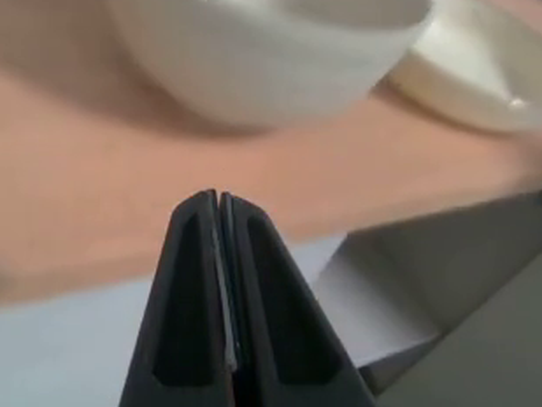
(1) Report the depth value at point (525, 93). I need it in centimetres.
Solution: 43.1
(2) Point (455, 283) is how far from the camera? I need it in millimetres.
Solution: 755
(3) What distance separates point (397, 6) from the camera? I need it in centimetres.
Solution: 30.7
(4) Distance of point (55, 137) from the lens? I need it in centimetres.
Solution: 21.8
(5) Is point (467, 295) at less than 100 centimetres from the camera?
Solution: yes
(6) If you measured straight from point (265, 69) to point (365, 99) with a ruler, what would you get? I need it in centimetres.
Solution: 13.0
